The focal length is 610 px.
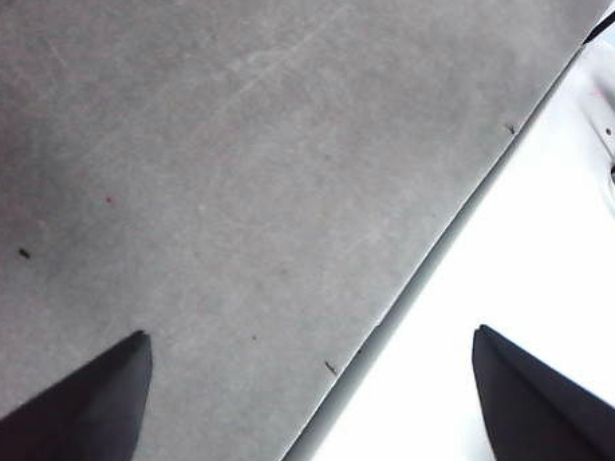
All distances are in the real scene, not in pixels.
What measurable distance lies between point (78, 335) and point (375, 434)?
160mm

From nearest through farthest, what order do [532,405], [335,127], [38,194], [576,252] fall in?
[532,405], [38,194], [335,127], [576,252]

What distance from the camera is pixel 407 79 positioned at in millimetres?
391

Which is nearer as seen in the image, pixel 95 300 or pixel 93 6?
pixel 95 300

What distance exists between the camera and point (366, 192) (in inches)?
14.08

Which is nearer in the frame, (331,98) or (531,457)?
(531,457)

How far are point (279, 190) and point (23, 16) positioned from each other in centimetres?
15.0

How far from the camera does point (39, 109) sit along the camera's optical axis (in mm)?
282

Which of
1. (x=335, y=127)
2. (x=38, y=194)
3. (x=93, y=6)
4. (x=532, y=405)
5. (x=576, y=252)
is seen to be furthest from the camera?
(x=576, y=252)

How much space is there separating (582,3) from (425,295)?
0.308 m

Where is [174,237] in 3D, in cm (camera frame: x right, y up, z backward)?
(-6.5, -0.4, -30.0)

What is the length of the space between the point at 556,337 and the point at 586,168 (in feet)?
0.442

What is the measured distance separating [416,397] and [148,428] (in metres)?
0.147

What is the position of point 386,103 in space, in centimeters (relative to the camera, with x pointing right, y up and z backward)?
(5.0, 8.0, -37.9)

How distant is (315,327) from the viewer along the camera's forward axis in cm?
32.5

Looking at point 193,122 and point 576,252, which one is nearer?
point 193,122

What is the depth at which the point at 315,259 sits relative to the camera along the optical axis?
1.093 feet

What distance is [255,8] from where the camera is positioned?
0.348m

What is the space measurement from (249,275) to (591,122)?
31.3 cm

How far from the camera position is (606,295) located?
0.433 metres

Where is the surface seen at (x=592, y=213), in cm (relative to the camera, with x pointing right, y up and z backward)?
(20.9, 1.2, -44.5)

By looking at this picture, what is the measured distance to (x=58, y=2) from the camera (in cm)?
29.5

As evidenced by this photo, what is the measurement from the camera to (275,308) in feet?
1.039
